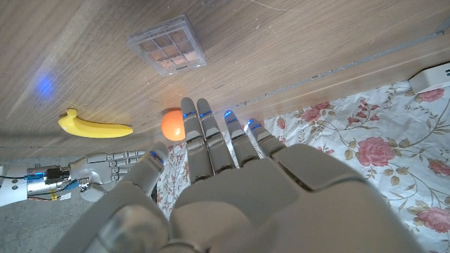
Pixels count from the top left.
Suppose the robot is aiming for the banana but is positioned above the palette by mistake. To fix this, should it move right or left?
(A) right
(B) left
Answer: (B)
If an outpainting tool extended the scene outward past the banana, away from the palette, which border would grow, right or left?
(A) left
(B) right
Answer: (A)
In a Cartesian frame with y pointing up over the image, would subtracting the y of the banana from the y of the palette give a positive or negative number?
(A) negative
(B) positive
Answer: (B)
